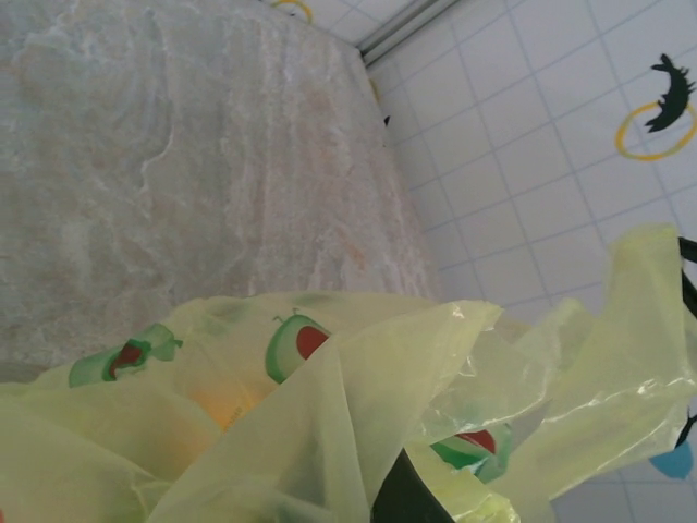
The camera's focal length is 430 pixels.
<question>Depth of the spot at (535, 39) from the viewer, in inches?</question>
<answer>22.1</answer>
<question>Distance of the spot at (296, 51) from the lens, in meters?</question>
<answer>0.500</answer>
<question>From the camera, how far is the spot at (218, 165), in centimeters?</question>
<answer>35.5</answer>
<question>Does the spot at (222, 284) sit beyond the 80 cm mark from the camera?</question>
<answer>nope</answer>
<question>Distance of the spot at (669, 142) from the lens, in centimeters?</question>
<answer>49.8</answer>
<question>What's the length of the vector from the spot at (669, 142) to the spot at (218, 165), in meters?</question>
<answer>0.511</answer>
